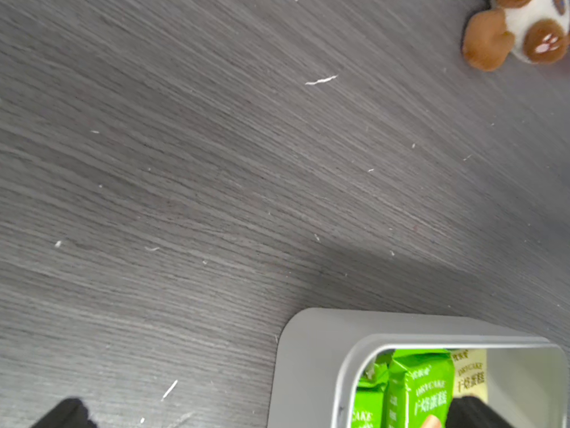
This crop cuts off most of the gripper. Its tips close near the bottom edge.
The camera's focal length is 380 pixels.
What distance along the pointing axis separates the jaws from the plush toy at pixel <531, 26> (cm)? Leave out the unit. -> 24.4
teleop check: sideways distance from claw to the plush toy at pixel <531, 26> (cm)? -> right: 20.2
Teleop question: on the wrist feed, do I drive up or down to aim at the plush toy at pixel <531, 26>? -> up
